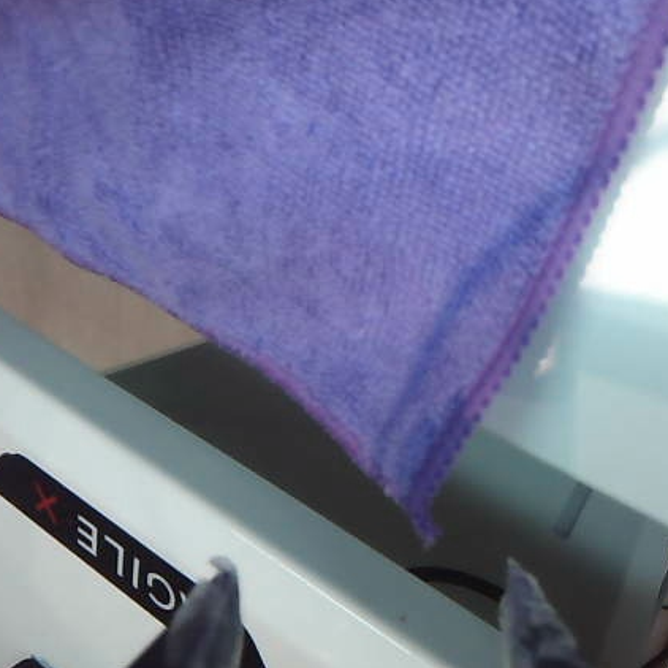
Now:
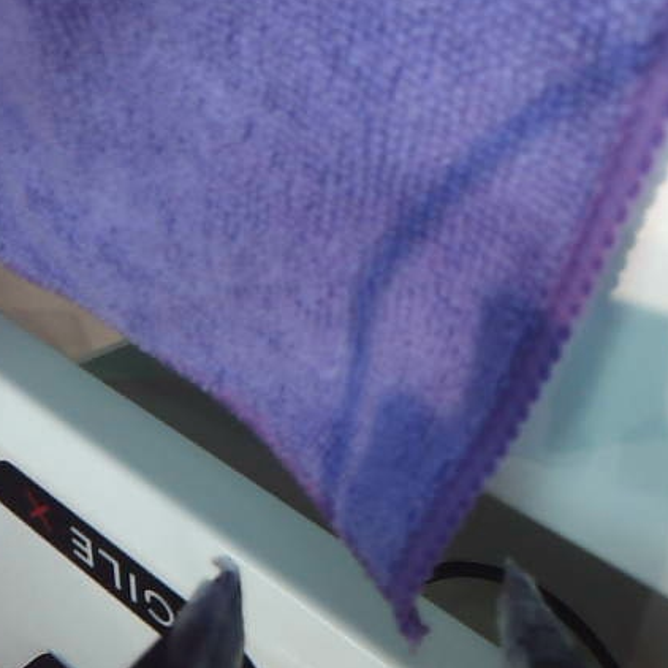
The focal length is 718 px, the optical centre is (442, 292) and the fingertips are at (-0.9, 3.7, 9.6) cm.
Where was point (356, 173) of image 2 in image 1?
[399, 159]
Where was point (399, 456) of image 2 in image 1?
[418, 392]
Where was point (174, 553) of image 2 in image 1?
[183, 538]
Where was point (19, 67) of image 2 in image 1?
[112, 77]
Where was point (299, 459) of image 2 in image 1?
[328, 407]
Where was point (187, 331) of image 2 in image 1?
[232, 304]
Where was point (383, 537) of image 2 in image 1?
[406, 454]
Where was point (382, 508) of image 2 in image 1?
[405, 431]
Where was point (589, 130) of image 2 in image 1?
[582, 122]
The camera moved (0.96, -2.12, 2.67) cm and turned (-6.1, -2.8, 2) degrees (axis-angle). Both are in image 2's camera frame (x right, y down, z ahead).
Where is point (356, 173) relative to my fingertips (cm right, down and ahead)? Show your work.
Match in image 1: (399, 159)
Lens distortion: small
Corrected for the turn = (399, 159) rotated by (6.1, 2.8, -2) degrees = (427, 79)
Disparity in y = 79 − 173 = -94 px
Pixels from centre = 79 − 292 = -213 px
Depth = (focal length × move down − pixels from centre × move ahead) / disparity = (718 × (-2.12) − (-213) × 2.67) / (-94) = (-1522.16 − (-568.71)) / (-94) = -953.45 / (-94) = 10.1 cm
Right of the camera = (x − centre x) × depth / focal length = (356 − 442) × 10.1 / 718 = -1.2 cm
Down from the camera = (y − centre y) × depth / focal length = (173 − 292) × 10.1 / 718 = -1.7 cm
Offset = (right, down, depth) − fingertips = (-1.2, -1.7, 10.1) − (-0.9, 3.7, 9.6) = (-0.3, -5.4, 0.5) cm
If I closed now, would that point be between the fingertips? no
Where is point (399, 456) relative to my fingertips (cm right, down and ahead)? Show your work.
Match in image 1: (418, 392)
Lens distortion: small
Corrected for the turn = (418, 392) rotated by (6.1, 2.8, -2) degrees = (455, 315)
Disparity in y = 315 − 456 = -141 px
Pixels from centre = 315 − 292 = 23 px
Depth = (focal length × move down − pixels from centre × move ahead) / disparity = (718 × (-2.12) − 23 × 2.67) / (-141) = (-1522.16 − 61.41) / (-141) = -1583.57 / (-141) = 11.2 cm
Right of the camera = (x − centre x) × depth / focal length = (399 − 442) × 11.2 / 718 = -0.7 cm
Down from the camera = (y − centre y) × depth / focal length = (456 − 292) × 11.2 / 718 = 2.6 cm
Offset = (right, down, depth) − fingertips = (-0.7, 2.6, 11.2) − (-0.9, 3.7, 9.6) = (0.2, -1.1, 1.6) cm
If I closed now, would that point be between the fingertips? no
